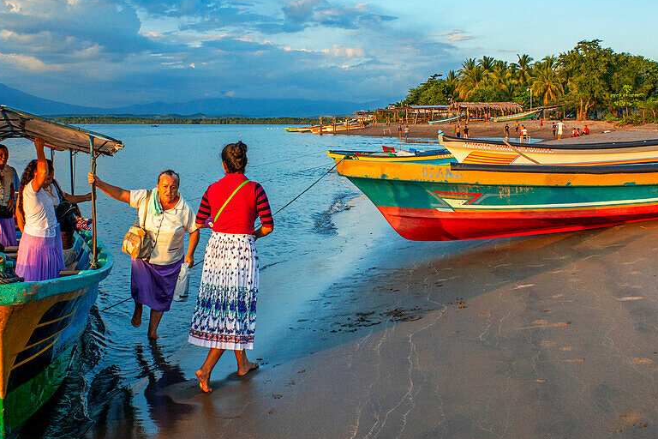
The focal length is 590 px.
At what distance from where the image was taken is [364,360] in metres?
5.43

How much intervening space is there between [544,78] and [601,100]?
35.9 ft

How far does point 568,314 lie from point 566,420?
2175 millimetres

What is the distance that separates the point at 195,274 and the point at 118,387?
4807 mm

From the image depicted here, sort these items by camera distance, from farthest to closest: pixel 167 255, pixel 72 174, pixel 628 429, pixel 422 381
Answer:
pixel 72 174 > pixel 167 255 > pixel 422 381 > pixel 628 429

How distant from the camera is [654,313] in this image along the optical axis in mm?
5754

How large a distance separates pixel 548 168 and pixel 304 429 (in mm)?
6864

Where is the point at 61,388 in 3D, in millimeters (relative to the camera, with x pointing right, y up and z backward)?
(-2442, -1543, -5343)

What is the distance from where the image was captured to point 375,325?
6479 millimetres

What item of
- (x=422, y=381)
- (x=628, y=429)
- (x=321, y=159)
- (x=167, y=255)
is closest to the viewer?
(x=628, y=429)

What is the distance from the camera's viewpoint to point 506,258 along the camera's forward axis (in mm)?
9082

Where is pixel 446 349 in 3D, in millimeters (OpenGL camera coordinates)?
(1034, -1144, -5449)

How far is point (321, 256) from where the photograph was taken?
11294 millimetres

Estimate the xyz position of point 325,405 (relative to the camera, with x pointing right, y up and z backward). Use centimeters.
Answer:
(-4, -139, -456)

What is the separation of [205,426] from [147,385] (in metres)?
1.26

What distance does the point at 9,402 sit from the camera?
429cm

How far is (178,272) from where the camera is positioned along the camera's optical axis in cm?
601

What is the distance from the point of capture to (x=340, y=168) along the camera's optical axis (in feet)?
32.0

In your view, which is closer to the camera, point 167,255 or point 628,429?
point 628,429

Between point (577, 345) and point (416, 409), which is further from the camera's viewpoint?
point (577, 345)

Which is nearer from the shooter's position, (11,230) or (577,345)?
(577,345)

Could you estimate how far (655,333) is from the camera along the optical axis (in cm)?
526

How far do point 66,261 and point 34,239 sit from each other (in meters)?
1.78
